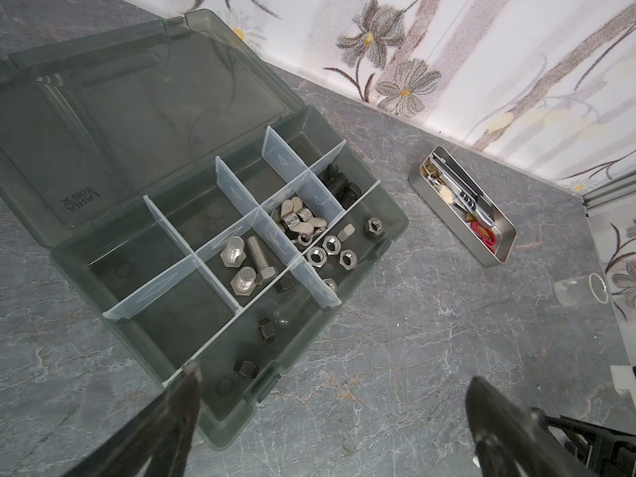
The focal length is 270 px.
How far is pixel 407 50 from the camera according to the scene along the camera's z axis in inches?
15.97

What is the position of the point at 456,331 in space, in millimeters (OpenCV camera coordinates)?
(200, 125, 373)

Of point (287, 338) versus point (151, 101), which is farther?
point (151, 101)

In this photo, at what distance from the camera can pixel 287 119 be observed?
330 millimetres

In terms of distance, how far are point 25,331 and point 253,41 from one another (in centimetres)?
42.6

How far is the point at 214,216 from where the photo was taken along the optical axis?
308 mm

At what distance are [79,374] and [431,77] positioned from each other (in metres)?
0.57

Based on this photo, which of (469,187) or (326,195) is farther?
(469,187)

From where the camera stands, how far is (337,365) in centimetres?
30.5

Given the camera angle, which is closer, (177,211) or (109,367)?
(109,367)

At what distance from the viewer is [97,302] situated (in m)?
0.22

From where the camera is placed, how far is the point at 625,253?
23.00 inches

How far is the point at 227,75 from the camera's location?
0.37 meters

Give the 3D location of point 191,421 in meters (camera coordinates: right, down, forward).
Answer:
(-0.043, 0.058, 0.094)

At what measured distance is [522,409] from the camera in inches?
14.58

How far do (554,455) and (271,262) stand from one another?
27.7 cm

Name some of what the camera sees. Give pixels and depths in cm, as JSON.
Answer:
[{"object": "dark grey organizer box", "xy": [394, 219], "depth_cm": 35.3}]

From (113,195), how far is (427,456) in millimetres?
429
